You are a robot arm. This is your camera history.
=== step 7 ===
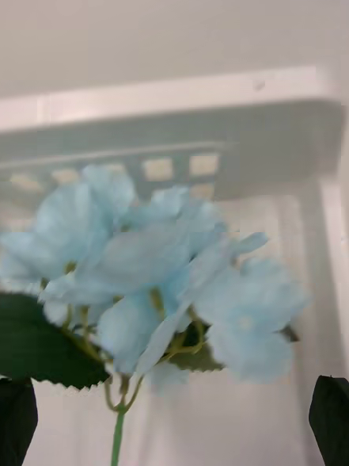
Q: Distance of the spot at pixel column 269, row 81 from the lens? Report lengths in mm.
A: Around 123mm
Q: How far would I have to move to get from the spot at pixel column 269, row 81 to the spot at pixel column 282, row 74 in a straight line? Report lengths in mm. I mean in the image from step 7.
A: Around 6mm
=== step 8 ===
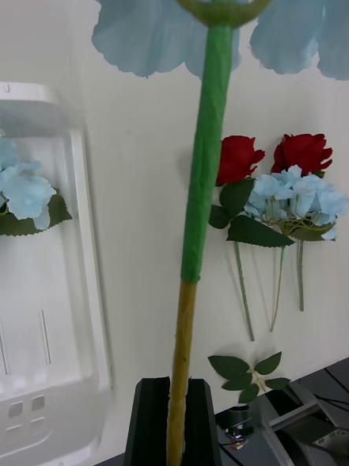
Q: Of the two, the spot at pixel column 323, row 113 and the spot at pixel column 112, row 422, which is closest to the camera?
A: The spot at pixel column 112, row 422
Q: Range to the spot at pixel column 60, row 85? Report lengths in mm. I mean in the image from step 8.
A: Around 377mm
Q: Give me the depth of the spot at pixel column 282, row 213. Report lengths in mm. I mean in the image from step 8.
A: Around 448mm
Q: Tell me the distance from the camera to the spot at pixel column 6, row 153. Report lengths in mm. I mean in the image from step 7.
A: Around 139mm
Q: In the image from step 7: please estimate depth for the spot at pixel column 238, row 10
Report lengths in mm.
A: Around 260mm
